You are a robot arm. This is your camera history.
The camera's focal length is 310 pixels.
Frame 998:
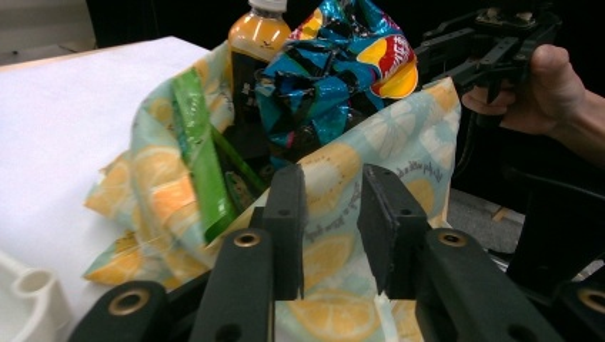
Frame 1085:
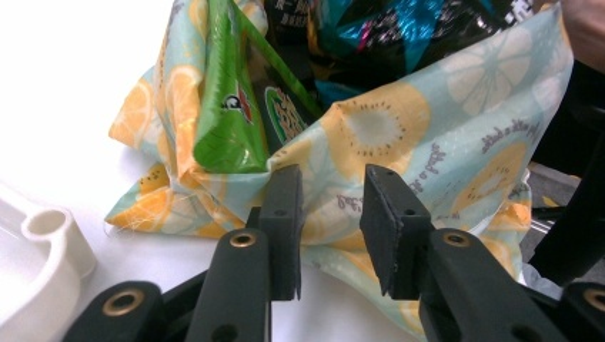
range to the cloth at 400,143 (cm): 13.9
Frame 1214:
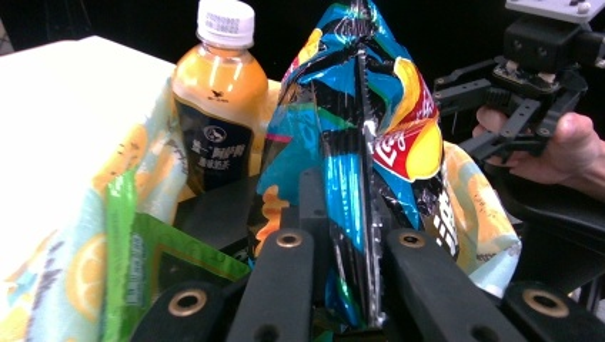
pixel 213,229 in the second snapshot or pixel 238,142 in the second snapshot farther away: pixel 213,229 in the second snapshot
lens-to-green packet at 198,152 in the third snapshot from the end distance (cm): 14.4
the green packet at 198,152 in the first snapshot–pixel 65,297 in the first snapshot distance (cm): 13.7
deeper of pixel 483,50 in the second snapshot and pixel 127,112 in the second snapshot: pixel 127,112 in the second snapshot
